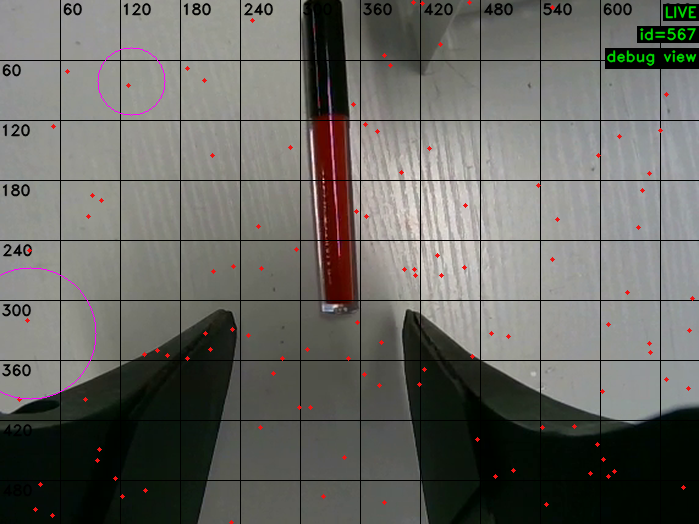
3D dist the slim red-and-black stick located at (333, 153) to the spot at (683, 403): 0.155 m.
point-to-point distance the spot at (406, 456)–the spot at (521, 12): 0.162 m.
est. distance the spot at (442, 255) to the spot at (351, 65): 0.074 m.
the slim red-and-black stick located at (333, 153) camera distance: 0.160 m.
